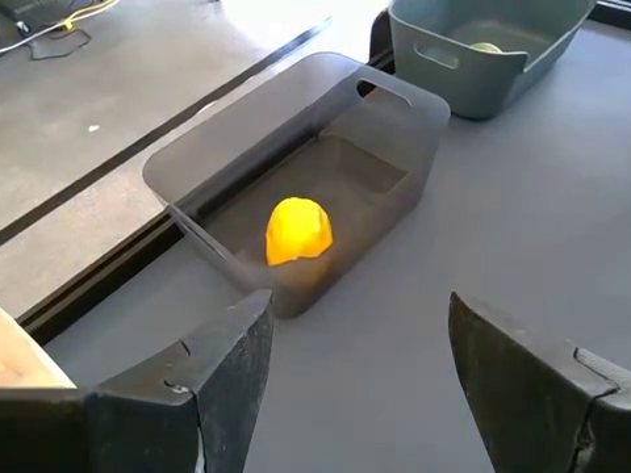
At what distance from the camera does the point at (74, 181) appear? A rough figure will do. Answer: 1.63 m.
How far back from the lens is the point at (519, 172)? A rough figure will do. Answer: 0.37 m.
Which has the larger depth value, the point at (51, 167) or the point at (605, 347)? Answer: The point at (51, 167).
Estimate depth: the point at (490, 319). A rough figure will do. Answer: 0.08 m.
